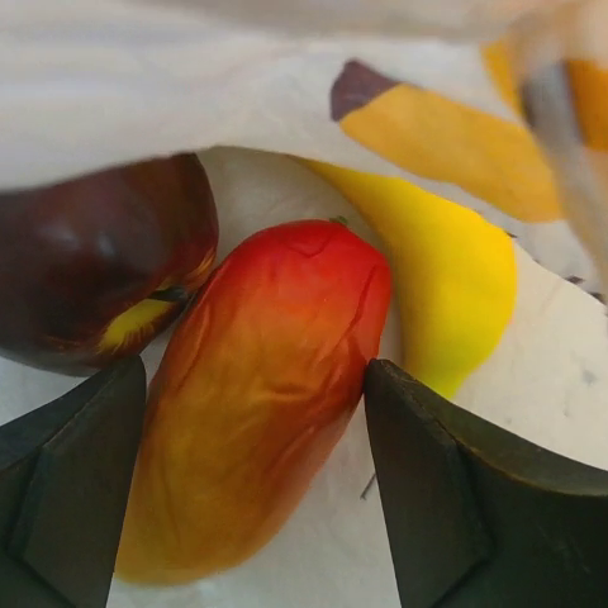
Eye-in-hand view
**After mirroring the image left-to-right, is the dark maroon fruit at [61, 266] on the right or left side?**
right

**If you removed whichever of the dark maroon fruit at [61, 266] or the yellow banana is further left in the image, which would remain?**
the yellow banana

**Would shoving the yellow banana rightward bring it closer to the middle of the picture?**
no

